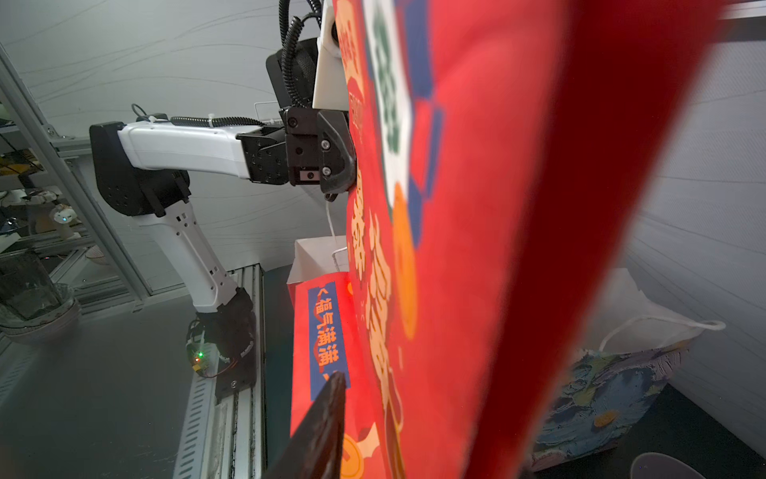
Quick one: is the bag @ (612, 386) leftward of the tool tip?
no

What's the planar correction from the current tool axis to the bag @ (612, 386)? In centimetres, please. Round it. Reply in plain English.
Move 27 cm right and 22 cm down.

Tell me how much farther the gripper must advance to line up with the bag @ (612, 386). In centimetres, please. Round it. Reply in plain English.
16 cm in the pointing direction.

